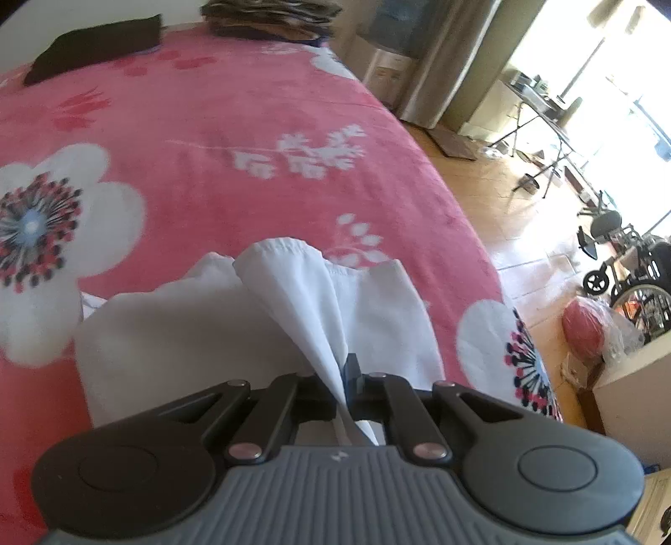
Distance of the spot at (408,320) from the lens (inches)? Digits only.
8.2
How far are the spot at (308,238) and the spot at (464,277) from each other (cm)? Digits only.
15.6
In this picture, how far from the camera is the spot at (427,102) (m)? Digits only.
1.376
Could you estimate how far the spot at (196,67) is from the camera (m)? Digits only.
0.369
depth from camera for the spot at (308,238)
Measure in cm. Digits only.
25.7
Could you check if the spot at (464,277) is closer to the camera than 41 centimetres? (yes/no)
Yes
